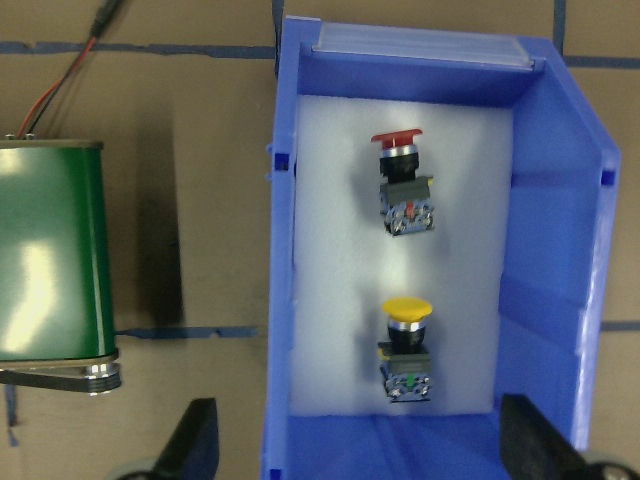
Operator question: is the yellow-capped button @ (407, 345) to the gripper's left in this view? Write 1 for yes and 0 for no.
0
Operator question: is the red-capped button @ (402, 180) to the gripper's left in this view? Write 1 for yes and 0 for no.
0
Operator question: is the blue bin @ (285, 301) to the gripper's left in this view? Write 1 for yes and 0 for no.
1
How far to go forward till I'm level with the yellow-capped button @ (407, 345) in m? No need to be exact.
~0.20 m.
In the image seen by the wrist camera, must the arm shift upward or downward to aim at the red-capped button @ (402, 180)?
Up.
